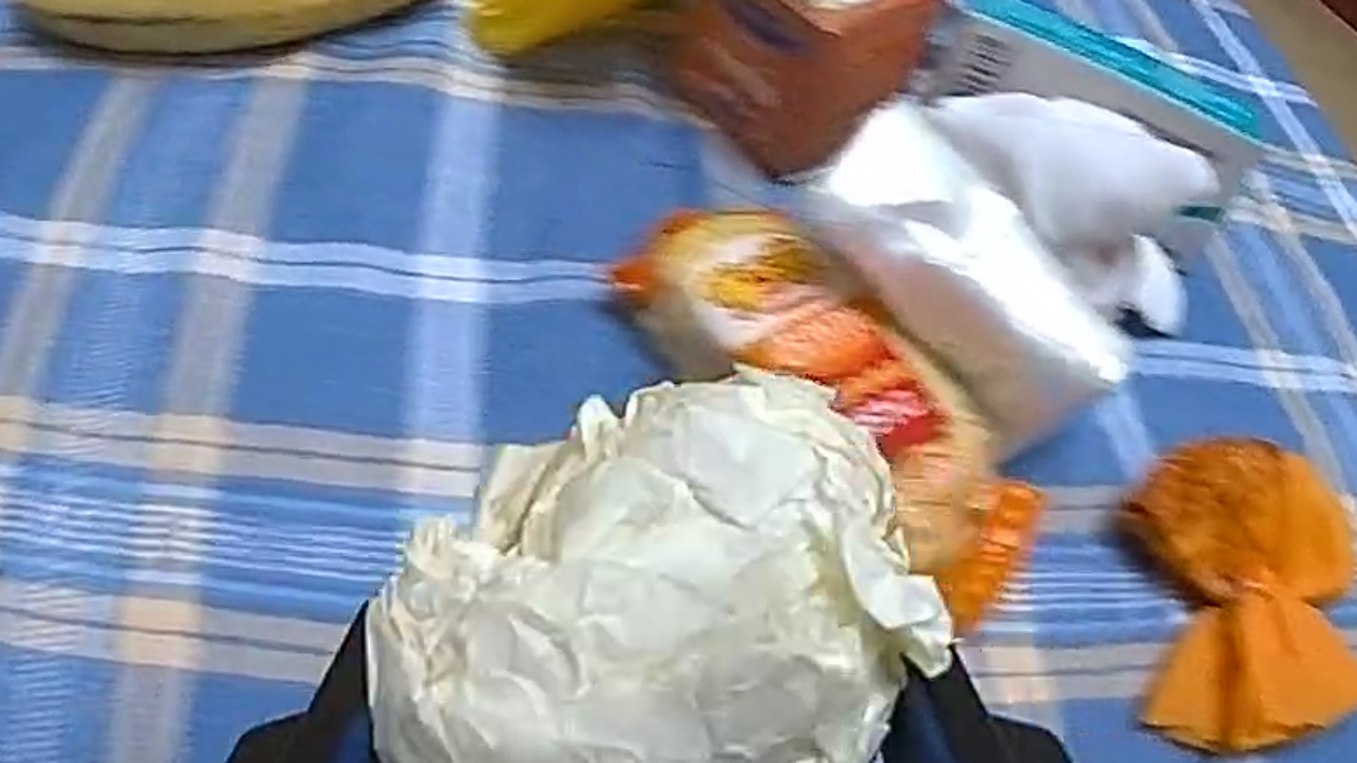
Prompt: If this picture were rotated 180 degrees, would the white tissue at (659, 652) end up to the right or left of the silver packet at (900, 205)?
Response: right

Prompt: Tap the white tissue on its right side, camera view. Does the white tissue end up closer or farther, relative to the silver packet at (900, 205)?
Response: farther

Prompt: If the camera may only move in a straight line, which of the silver packet at (900, 205) or the white tissue is the shorter trip to bump?
Response: the white tissue

